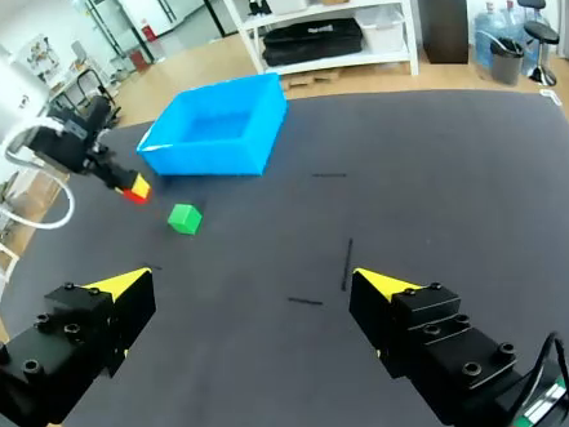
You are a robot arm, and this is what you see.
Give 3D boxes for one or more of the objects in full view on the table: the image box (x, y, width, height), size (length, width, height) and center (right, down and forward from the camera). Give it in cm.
green cube: [168, 204, 35, 31], [3.5, 3.4, 2.7], [-13.5, 1.3, 36.1] cm

